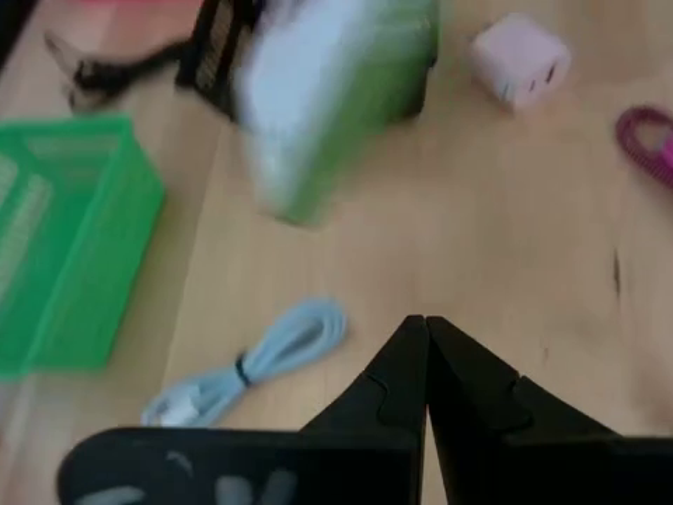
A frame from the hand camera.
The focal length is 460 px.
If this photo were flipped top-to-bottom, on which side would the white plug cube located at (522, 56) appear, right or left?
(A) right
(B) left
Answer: A
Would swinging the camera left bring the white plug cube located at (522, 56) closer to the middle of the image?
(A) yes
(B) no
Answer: B
